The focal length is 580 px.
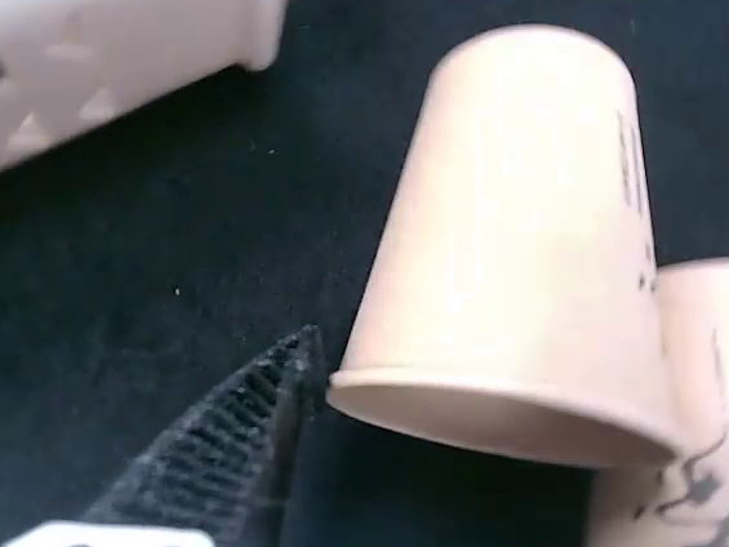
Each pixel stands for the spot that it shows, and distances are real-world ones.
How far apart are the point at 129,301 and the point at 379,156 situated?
82mm

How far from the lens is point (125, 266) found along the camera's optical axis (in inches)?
5.94

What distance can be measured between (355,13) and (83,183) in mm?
97

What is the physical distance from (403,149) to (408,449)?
0.089 meters

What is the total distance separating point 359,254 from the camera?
6.71 inches

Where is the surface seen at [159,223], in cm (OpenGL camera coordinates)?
(-5.4, 1.3, -15.5)

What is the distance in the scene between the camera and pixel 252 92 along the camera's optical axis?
0.169 m

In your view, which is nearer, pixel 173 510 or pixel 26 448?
pixel 173 510

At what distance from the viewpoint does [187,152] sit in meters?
0.160

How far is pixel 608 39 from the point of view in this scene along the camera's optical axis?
21.2cm

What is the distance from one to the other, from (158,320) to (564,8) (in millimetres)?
174

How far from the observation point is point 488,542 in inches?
6.50

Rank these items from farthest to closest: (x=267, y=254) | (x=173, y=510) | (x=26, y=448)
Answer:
(x=267, y=254) > (x=26, y=448) > (x=173, y=510)

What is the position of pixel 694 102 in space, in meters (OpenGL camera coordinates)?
(0.124, 0.064, -0.220)

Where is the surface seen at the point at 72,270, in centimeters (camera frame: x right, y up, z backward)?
(-7.3, 0.1, -14.7)

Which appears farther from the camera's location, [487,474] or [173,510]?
[487,474]

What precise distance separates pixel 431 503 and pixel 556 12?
0.170 metres

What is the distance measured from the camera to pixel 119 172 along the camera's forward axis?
6.07 inches

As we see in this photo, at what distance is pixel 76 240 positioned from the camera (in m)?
0.148

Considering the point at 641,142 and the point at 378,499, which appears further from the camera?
the point at 641,142

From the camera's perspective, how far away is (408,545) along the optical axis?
15.9 cm

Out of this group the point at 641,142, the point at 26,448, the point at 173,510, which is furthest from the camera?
the point at 641,142

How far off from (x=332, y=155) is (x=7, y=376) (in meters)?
0.101
